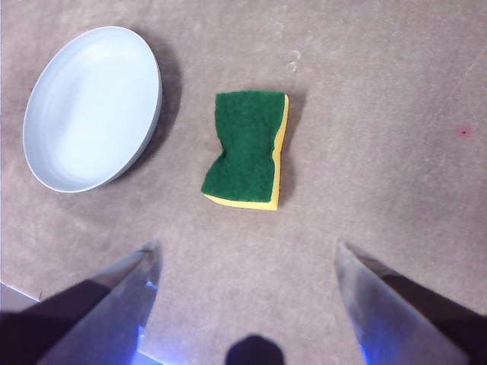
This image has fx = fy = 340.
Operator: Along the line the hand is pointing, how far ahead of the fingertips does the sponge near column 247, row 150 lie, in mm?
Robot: That'd be 172 millimetres.
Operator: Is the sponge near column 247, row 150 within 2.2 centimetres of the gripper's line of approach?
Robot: Yes.
